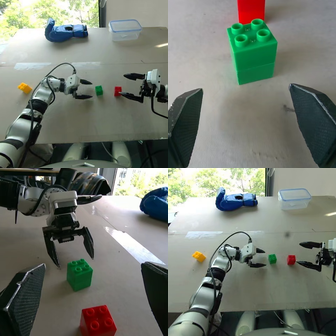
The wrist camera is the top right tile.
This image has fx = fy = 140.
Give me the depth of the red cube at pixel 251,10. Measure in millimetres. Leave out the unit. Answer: 157
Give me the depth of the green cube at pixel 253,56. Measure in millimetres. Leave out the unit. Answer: 107
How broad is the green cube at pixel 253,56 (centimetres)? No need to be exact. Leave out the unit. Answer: 3
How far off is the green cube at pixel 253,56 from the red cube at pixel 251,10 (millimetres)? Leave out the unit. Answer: 80
